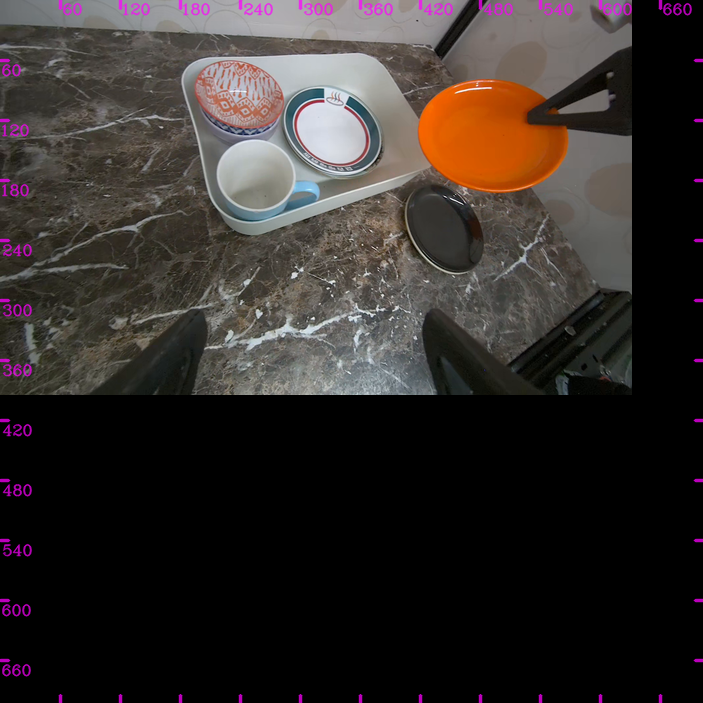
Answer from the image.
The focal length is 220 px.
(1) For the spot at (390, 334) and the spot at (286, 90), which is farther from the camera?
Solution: The spot at (286, 90)
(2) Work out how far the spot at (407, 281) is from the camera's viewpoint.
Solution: 35.3 cm
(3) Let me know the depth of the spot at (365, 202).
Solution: 39.4 cm
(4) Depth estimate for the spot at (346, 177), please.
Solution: 37.1 cm
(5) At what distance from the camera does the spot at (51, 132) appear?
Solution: 30.5 cm
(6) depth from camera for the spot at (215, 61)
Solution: 31.6 cm
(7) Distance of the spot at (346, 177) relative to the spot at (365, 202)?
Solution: 5.8 cm
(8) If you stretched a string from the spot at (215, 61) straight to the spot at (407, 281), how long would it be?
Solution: 42.3 cm
